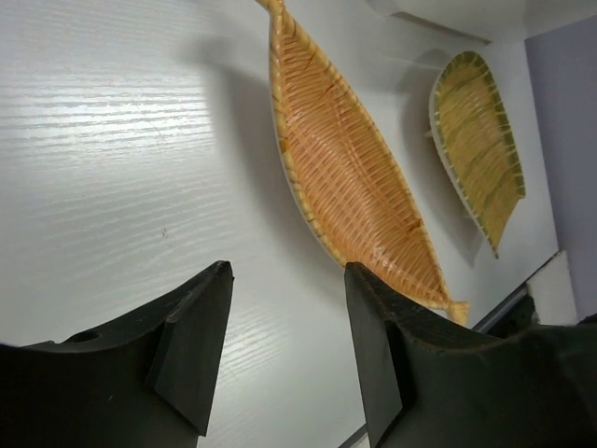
Question: Say the depth of the spot at pixel [345, 95]. Answer in mm. A rough figure will do.
Answer: 262

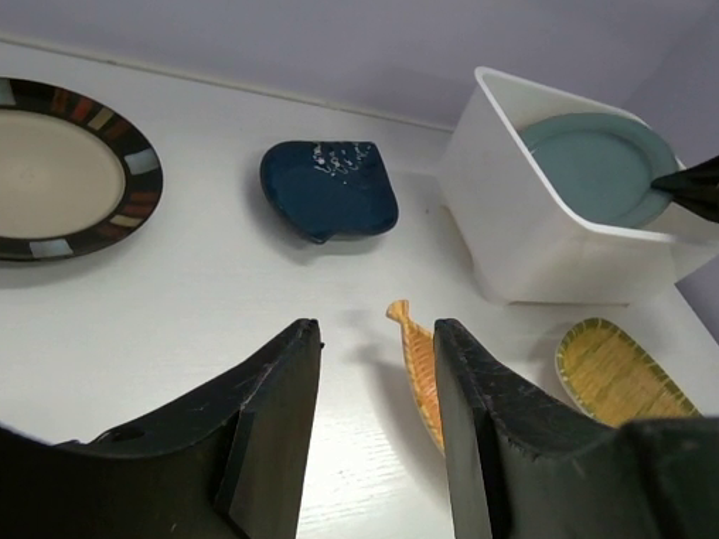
Question: Say the depth of the spot at pixel [399, 207]. Answer in mm. A rough figure will do.
Answer: 697

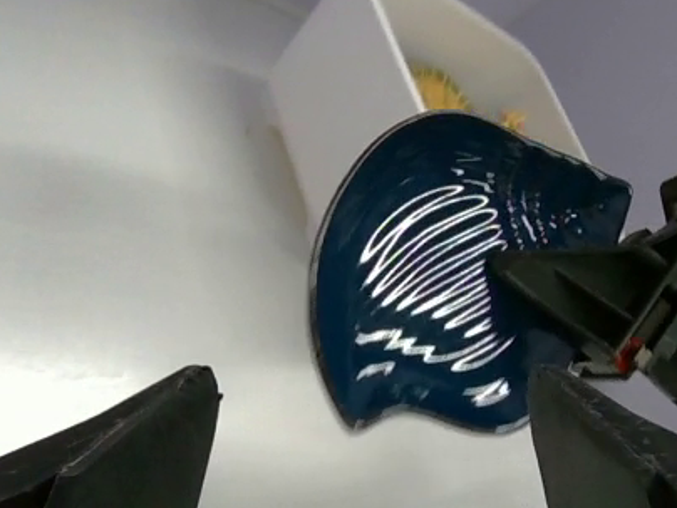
Question: Say the depth of the spot at pixel [508, 430]. Answer in mm. A rough figure will do.
Answer: 312

